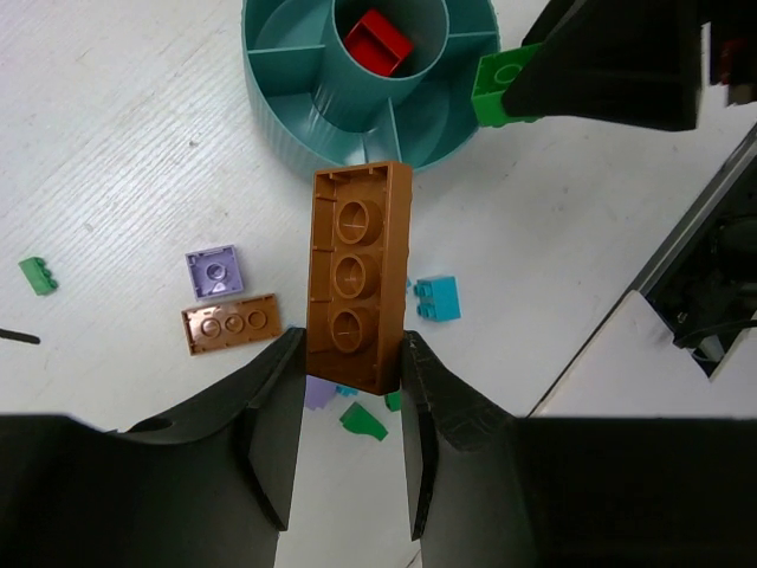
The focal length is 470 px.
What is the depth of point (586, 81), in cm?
18.1
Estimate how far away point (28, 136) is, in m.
0.30
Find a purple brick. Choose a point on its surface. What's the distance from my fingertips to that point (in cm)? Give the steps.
Where the fingertips would meet: pixel (352, 340), depth ≈ 14.9 cm
Purple brick: pixel (214, 269), depth ≈ 31.7 cm
Forward = object depth - fingertip depth = 31.7 - 14.9 = 16.8 cm
Right of the fingertips ≈ -10.0 cm
Down from the fingertips ≈ -3.0 cm
Straight-line distance = √(forward² + right² + down²) = √(16.8² + (-10.0)² + (-3.0)²) = 19.8 cm
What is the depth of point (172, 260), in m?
0.33
